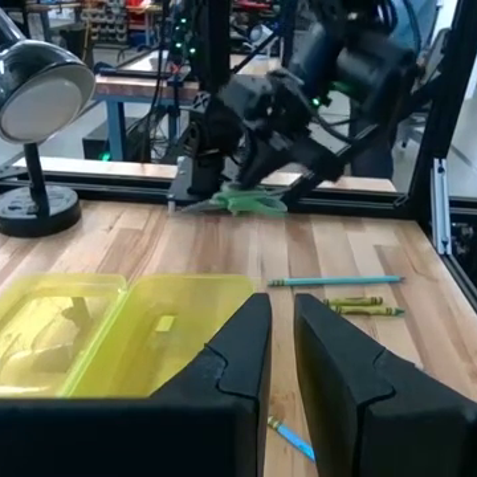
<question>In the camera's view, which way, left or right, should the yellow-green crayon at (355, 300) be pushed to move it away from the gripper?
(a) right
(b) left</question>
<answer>a</answer>
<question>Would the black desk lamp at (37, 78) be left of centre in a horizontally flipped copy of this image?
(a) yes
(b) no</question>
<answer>b</answer>
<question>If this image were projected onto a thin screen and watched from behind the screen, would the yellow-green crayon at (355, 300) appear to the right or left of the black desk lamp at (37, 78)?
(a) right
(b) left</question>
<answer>b</answer>
